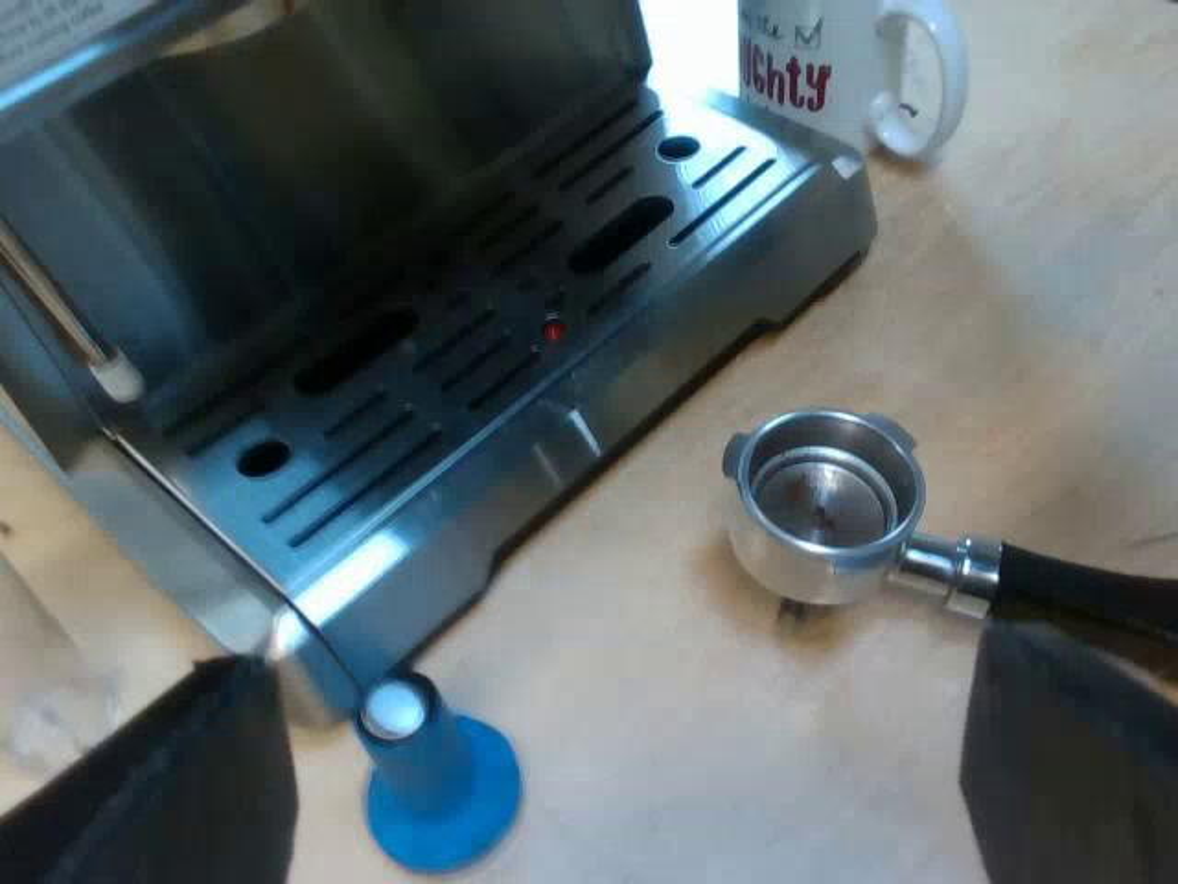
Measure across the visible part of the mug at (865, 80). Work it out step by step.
Physical size ≈ 10.8 cm
Opposite edges: (740, 80), (967, 80)
Size in the image = 967 - 740 = 227 px
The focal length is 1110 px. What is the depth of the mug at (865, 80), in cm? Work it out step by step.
Depth = focal length · physical size / size in the image = 1110 · 10.8 / 227 = 52.8 cm
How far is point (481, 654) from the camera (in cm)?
40.1
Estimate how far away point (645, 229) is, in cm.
45.8
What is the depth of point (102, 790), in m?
0.09
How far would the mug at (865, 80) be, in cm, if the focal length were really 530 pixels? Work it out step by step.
Depth = focal length · physical size / size in the image = 530 · 10.8 / 227 = 25.2 cm
